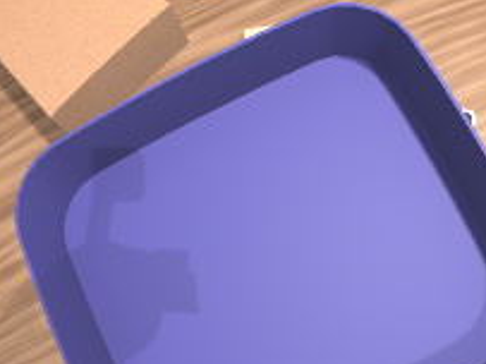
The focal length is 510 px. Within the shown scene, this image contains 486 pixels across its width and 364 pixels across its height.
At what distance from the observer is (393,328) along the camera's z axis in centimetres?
30.4

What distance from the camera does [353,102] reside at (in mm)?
351

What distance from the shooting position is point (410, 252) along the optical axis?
316 mm

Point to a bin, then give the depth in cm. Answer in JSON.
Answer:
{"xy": [283, 250], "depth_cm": 32.9}

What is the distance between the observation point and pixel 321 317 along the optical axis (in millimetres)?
313
